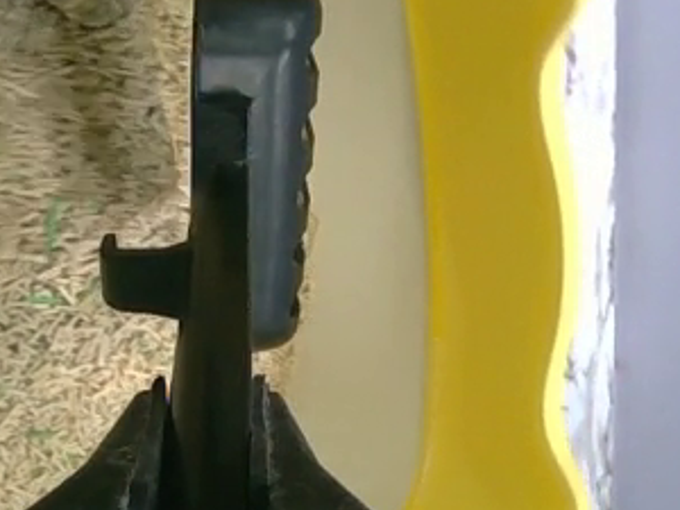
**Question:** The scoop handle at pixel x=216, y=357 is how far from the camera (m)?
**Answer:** The scoop handle at pixel x=216, y=357 sits about 0.134 m away.

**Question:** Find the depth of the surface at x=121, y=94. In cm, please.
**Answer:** 29.1 cm, roughly.

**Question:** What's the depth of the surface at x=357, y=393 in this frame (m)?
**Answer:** Maybe 0.381 m.

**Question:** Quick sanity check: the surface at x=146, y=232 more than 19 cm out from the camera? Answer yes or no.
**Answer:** Yes

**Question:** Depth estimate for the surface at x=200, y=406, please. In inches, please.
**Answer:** Looks like 4.9 in.

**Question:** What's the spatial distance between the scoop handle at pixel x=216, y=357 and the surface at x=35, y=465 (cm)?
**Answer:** roughly 19.3 cm

